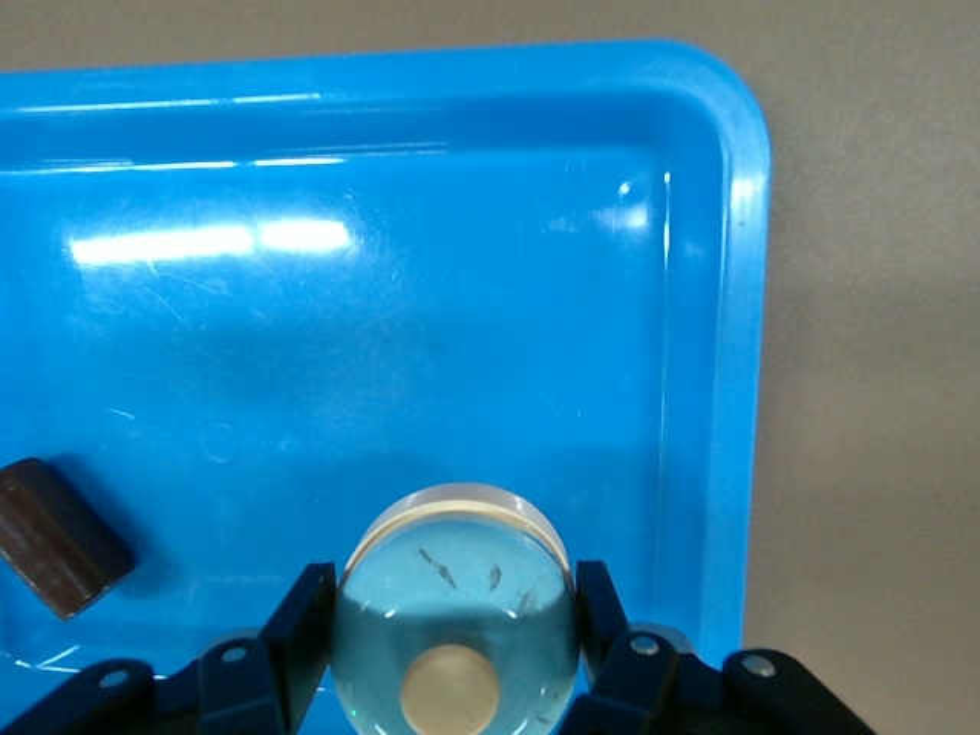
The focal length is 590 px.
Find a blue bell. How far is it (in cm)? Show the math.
Pixel: (457, 605)
Edge pixels: (336, 608), (574, 608)
Apparent span = 574 - 336 = 238 px
True span ≈ 5.3 cm
Distance from the camera = focal length × true span / apparent span = 590 × 5.3 / 238 = 13.1 cm
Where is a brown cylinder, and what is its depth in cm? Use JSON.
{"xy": [54, 536], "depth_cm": 22.6}
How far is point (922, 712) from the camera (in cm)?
22.3
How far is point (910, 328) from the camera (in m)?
0.201
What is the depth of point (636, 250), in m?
0.205
